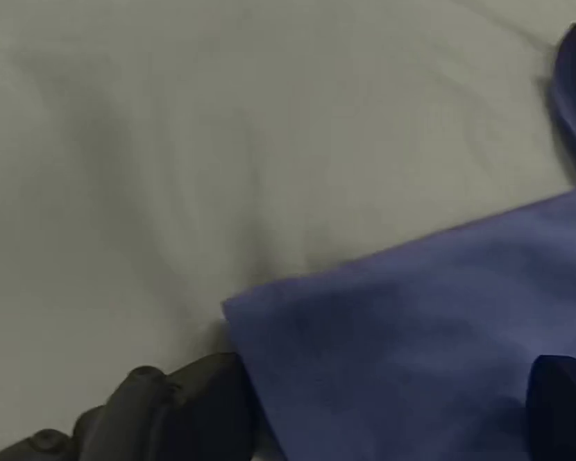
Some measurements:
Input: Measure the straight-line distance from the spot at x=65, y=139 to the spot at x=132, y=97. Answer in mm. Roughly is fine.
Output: My estimate is 27 millimetres.
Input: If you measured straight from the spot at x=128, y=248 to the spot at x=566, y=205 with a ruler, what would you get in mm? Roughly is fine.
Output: Around 139 millimetres.
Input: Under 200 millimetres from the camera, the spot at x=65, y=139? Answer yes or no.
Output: yes
